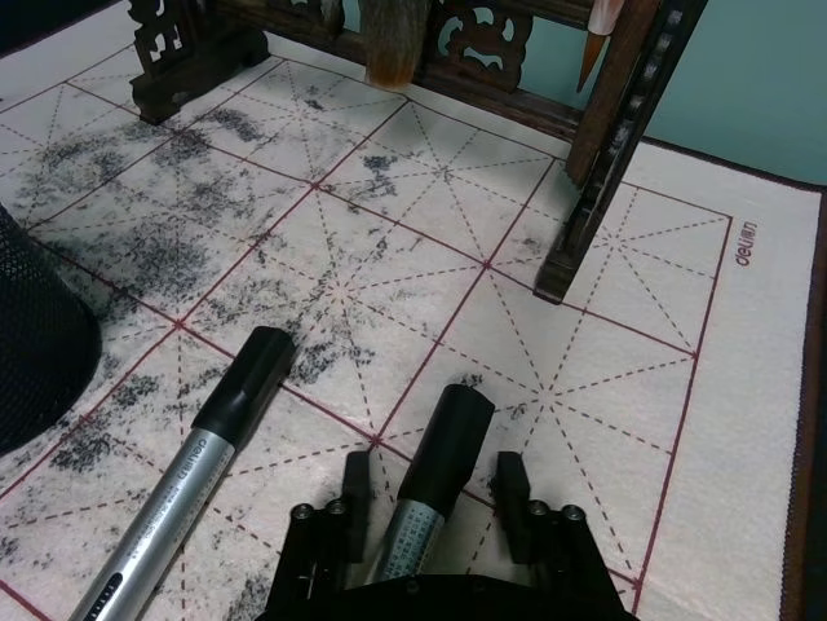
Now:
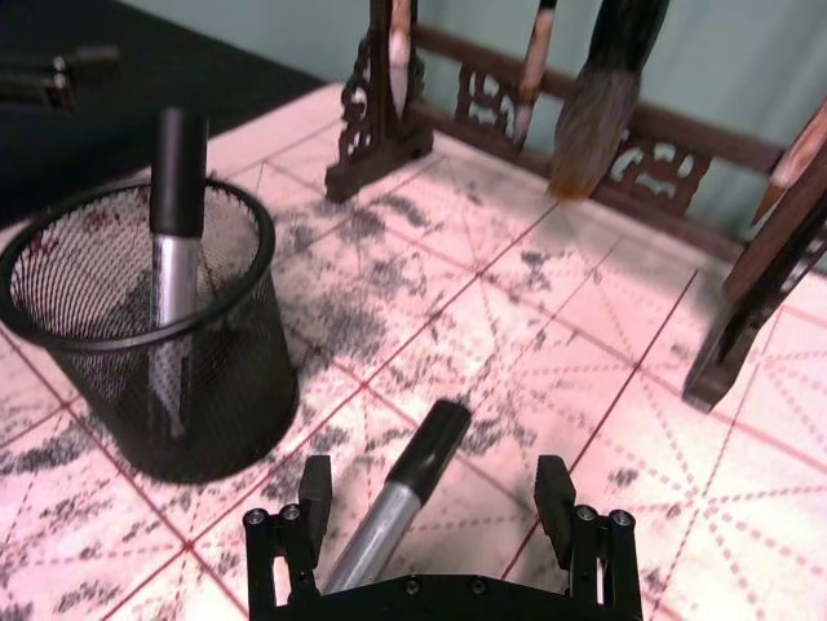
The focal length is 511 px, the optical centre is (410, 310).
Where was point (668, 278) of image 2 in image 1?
[524, 170]
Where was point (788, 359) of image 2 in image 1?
[642, 238]
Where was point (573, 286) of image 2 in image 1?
[420, 188]
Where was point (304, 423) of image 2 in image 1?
[105, 377]
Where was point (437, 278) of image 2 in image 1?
[267, 196]
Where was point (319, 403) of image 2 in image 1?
[125, 351]
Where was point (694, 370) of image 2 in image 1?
[544, 262]
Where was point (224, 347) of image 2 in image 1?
out of view
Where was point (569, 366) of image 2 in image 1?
[412, 274]
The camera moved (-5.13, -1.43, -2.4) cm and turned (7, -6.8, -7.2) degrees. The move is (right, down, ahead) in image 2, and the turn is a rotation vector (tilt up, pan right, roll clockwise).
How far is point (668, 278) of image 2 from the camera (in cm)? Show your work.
Same point in image 1: (524, 170)
Lens distortion: small
With the camera's turn undone = (524, 170) rotated by (-7, 6.8, 7.2) degrees = (599, 251)
Parallax in x = 599 - 668 = -69 px
Pixels from centre = 599 - 410 = 189 px
Depth = (focal length * move right - pixels from centre * move ahead) / parallax = (511 * (-5.13) - 189 * (-2.4)) / (-69) = (-2621.43 - (-453.6)) / (-69) = -2167.83 / (-69) = 31.4 cm
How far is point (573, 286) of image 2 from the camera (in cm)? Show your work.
Same point in image 1: (420, 188)
Lens distortion: small
With the camera's turn undone = (420, 188) rotated by (-7, 6.8, 7.2) degrees = (491, 257)
Parallax in x = 491 - 573 = -82 px
Pixels from centre = 491 - 410 = 81 px
Depth = (focal length * move right - pixels from centre * move ahead) / parallax = (511 * (-5.13) - 81 * (-2.4)) / (-82) = (-2621.43 - (-194.4)) / (-82) = -2427.03 / (-82) = 29.6 cm
